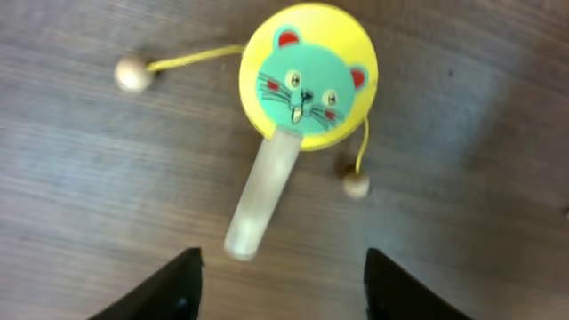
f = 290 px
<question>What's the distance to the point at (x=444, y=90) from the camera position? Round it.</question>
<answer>0.12 m</answer>
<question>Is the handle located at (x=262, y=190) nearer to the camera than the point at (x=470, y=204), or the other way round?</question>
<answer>The handle located at (x=262, y=190)</answer>
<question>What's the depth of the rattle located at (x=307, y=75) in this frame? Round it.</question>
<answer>0.10 m</answer>
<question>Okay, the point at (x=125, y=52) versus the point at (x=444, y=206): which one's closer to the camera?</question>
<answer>The point at (x=125, y=52)</answer>
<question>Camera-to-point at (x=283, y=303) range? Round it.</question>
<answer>0.16 m</answer>
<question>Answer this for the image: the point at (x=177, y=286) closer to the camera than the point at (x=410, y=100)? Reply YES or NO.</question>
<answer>YES</answer>
